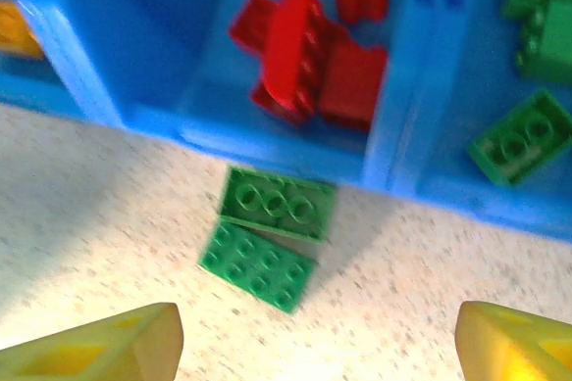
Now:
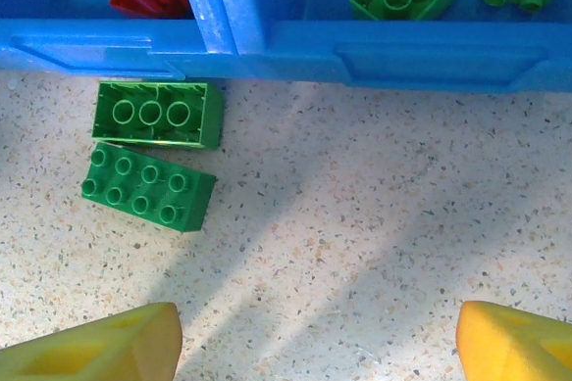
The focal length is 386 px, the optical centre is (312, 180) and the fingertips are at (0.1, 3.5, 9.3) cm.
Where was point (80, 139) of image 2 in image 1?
[191, 203]
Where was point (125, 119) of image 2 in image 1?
[248, 204]
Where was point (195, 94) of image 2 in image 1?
[319, 194]
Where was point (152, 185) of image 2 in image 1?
[267, 267]
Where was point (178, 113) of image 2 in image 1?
[300, 207]
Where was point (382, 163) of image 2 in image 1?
[470, 277]
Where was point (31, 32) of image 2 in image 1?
[194, 128]
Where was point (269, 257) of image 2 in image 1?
[358, 342]
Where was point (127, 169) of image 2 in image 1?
[246, 250]
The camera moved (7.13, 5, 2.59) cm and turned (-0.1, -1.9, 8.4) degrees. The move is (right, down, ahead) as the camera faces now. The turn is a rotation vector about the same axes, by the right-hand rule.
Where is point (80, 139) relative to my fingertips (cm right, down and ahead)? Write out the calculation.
In image 1: (191, 203)
Lens distortion: small
With the camera's turn undone = (191, 203) rotated by (0.1, 1.9, -8.4) degrees = (209, 218)
Shift in x = 209 - 80 = 129 px
Pixels from centre = 209 - 312 = -103 px
Depth = (focal length · move right - pixels from centre · move ahead) / shift = (386 · 7.13 - (-103) · 2.59) / 129 = (2752.18 - (-266.77)) / 129 = 3018.95 / 129 = 23.4 cm
Right of the camera = (x - centre x) · depth / focal length = (80 - 312) · 23.4 / 386 = -14.1 cm
Down from the camera = (y - centre y) · depth / focal length = (139 - 180) · 23.4 / 386 = -2.5 cm
Offset = (right, down, depth) - fingertips = (-14.1, -2.5, 23.4) - (0.1, 3.5, 9.3) = (-14.2, -6.0, 14.1) cm
Would the fingertips close on that exact spot? no
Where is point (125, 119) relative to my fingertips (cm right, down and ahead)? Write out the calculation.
In image 1: (248, 204)
Lens distortion: small
With the camera's turn undone = (248, 204) rotated by (0.1, 1.9, -8.4) degrees = (265, 211)
Shift in x = 265 - 125 = 140 px
Pixels from centre = 265 - 312 = -47 px
Depth = (focal length · move right - pixels from centre · move ahead) / shift = (386 · 7.13 - (-47) · 2.59) / 140 = (2752.18 - (-121.73)) / 140 = 2873.91 / 140 = 20.5 cm
Right of the camera ≈ -10.1 cm
Down from the camera ≈ -3.2 cm
Offset = (right, down, depth) - fingertips = (-10.1, -3.2, 20.5) - (0.1, 3.5, 9.3) = (-10.2, -6.7, 11.2) cm
Would the fingertips close on that exact spot? no
